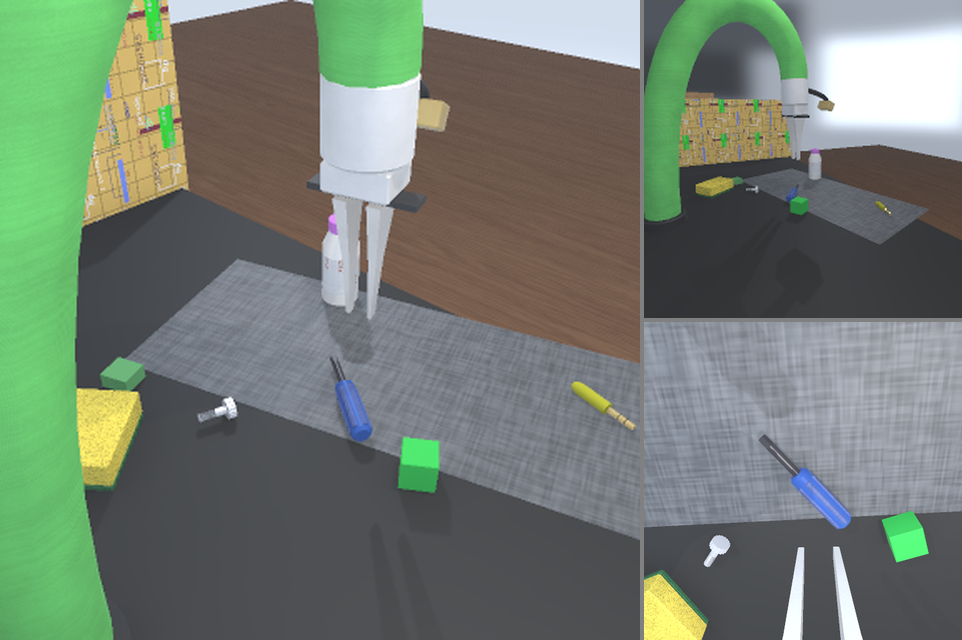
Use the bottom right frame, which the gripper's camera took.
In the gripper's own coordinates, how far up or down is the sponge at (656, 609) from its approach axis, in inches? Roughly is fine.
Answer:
Should be 6 inches down.
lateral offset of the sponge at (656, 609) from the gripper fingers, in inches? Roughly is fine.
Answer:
It's 7 inches left.
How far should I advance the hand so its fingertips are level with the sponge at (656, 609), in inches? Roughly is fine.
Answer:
3 inches more.
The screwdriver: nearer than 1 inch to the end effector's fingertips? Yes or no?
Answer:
No.
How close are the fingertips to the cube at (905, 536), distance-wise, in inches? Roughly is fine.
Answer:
I estimate 5 inches.
